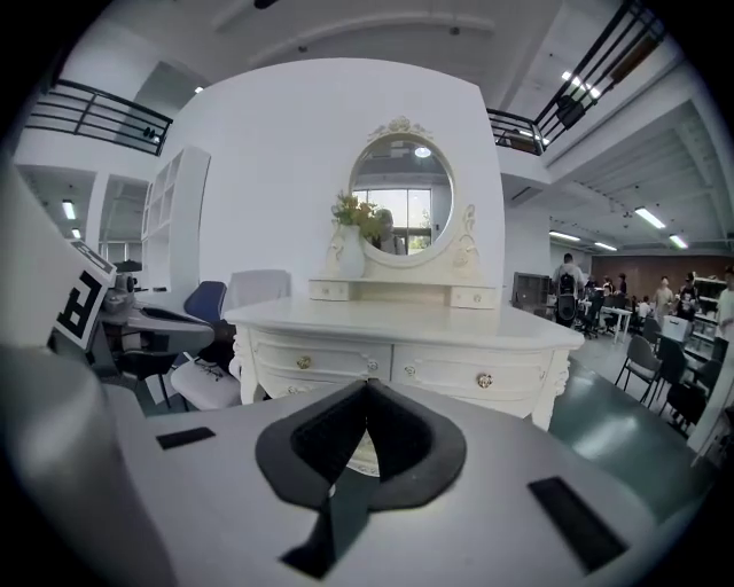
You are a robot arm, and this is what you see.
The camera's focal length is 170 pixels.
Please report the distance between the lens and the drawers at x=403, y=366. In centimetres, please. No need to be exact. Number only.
36
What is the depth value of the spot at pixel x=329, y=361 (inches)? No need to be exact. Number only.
15
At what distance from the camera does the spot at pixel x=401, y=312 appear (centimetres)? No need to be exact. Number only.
49
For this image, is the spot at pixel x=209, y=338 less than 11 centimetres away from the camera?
Nope.
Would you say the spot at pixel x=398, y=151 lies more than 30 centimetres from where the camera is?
Yep.
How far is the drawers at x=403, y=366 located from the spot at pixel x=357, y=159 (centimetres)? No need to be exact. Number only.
83
